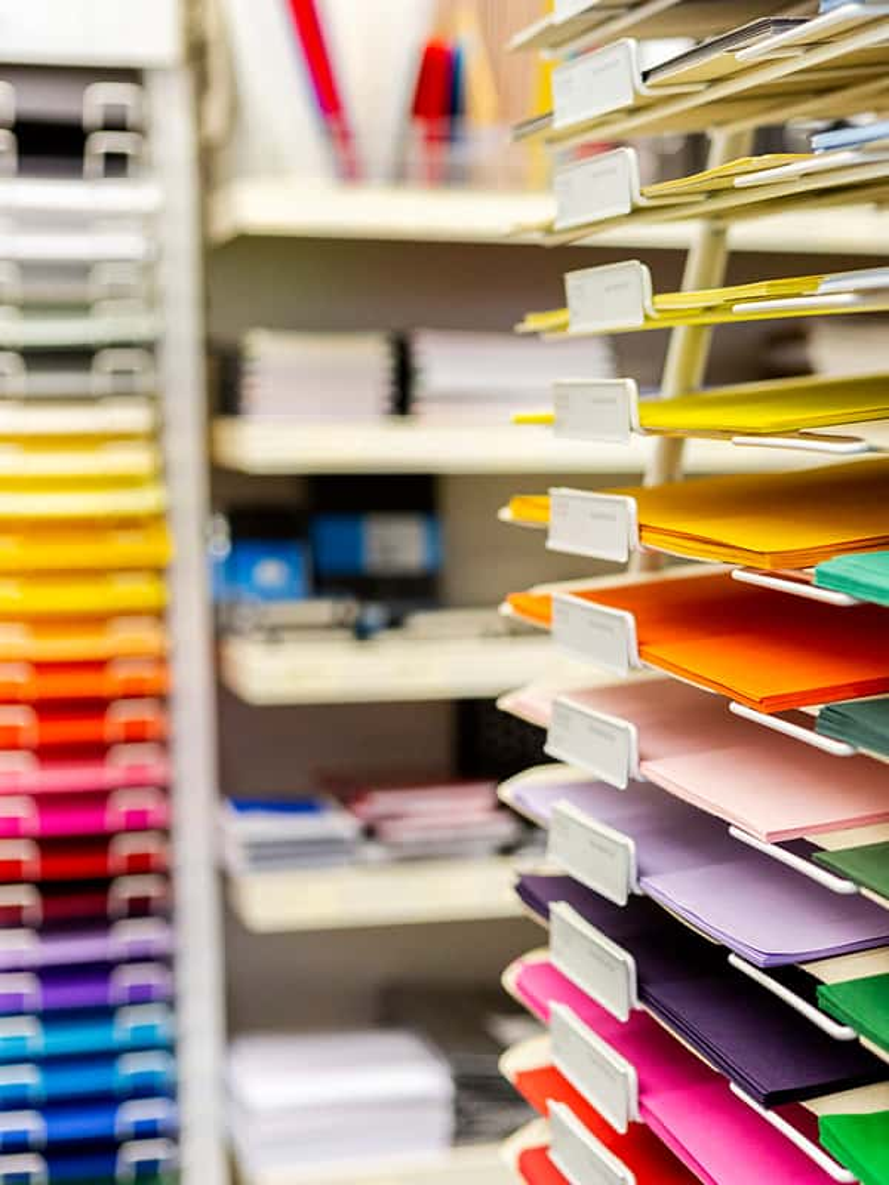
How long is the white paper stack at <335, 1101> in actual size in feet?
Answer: 0.9
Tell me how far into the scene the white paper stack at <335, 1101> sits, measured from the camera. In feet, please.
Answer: 10.4
